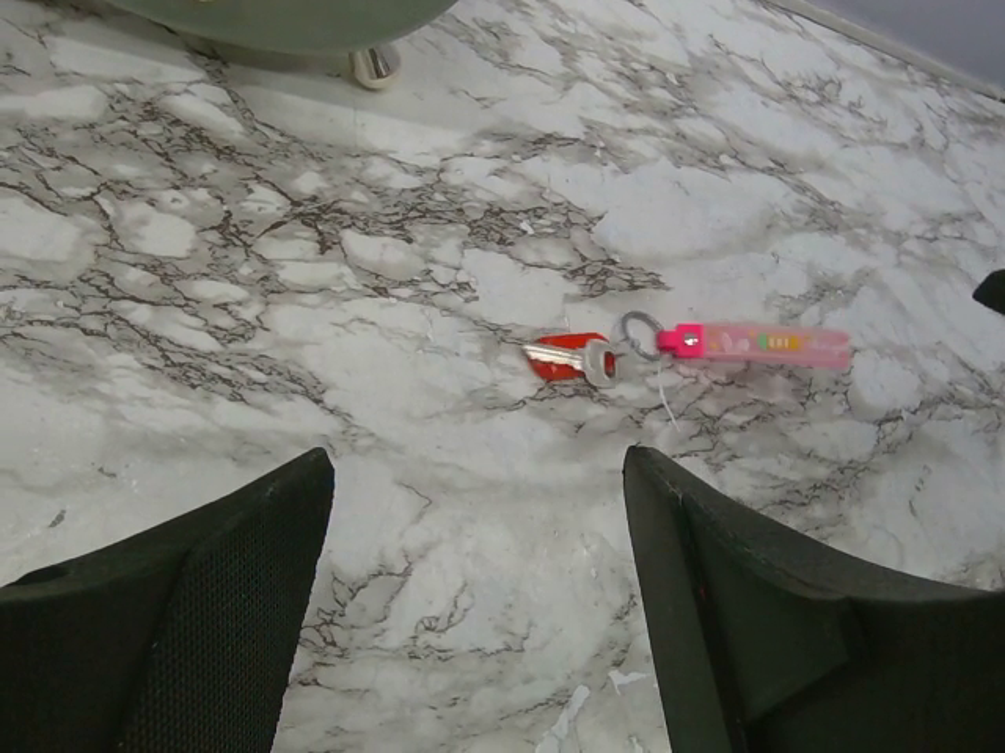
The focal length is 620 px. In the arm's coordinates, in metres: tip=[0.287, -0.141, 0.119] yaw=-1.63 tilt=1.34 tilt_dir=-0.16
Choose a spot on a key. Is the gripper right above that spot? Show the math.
Key: at (566, 360)
Spot straight below the gripper: (380, 543)
Gap right in the picture ≈ 0.086 m
Gap up in the picture ≈ 0.095 m
Picture right, in the arm's axes = (cos(yaw), sin(yaw)) = (cos(-1.63), sin(-1.63)) = (-0.059, -0.998)
Picture up, in the arm's axes = (-sin(yaw), cos(yaw)) = (0.998, -0.059)
Move = gap right · picture right + gap up · picture up = 0.086 · (-0.059, -0.998) + 0.095 · (0.998, -0.059) = (0.090, -0.091) m
New position = tip + move = (0.287, -0.141) + (0.090, -0.091) = (0.377, -0.232) m
Length of the move = √(0.090² + (-0.091)²) = 0.128 m
Lined up (within 0.02 m)? 0.128 ≥ 0.02, so no
